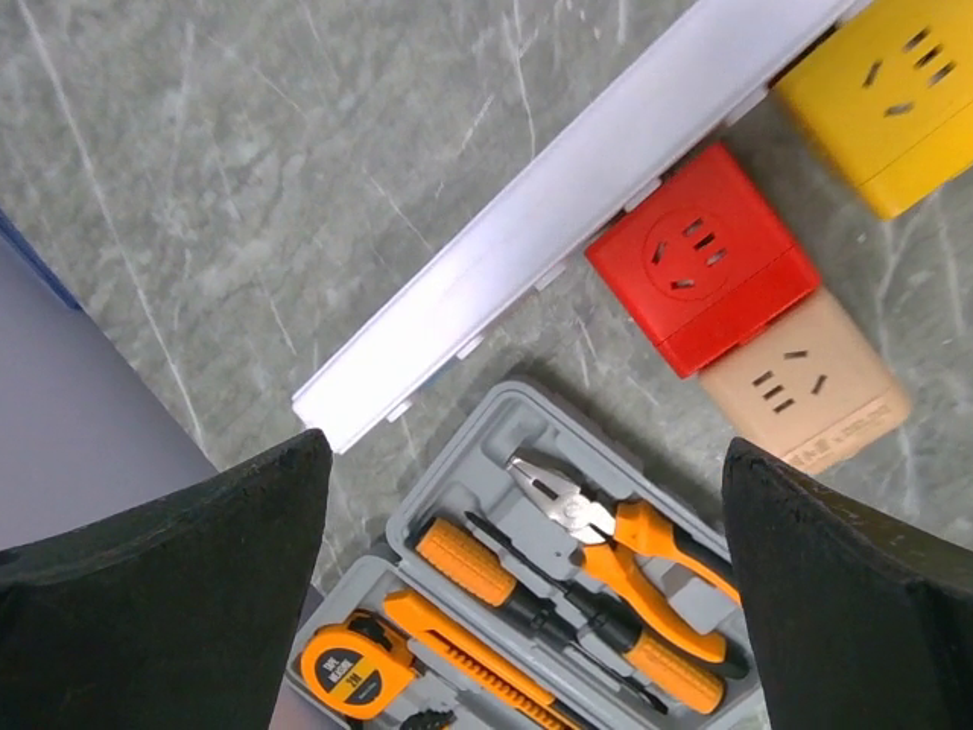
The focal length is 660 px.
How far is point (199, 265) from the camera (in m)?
0.336
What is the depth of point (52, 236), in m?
0.349
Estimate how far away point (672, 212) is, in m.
0.221
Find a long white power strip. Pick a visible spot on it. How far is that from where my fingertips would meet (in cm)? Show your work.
Where the fingertips would meet: pixel (526, 446), depth ≈ 14.9 cm
Long white power strip: pixel (690, 84), depth ≈ 19.3 cm
Ahead = object depth - fingertip depth = 19.3 - 14.9 = 4.4 cm
Right of the fingertips ≈ 4.7 cm
Down from the fingertips ≈ -10.1 cm
Distance = √(ahead² + right² + down²) = √(4.4² + 4.7² + (-10.1)²) = 12.0 cm
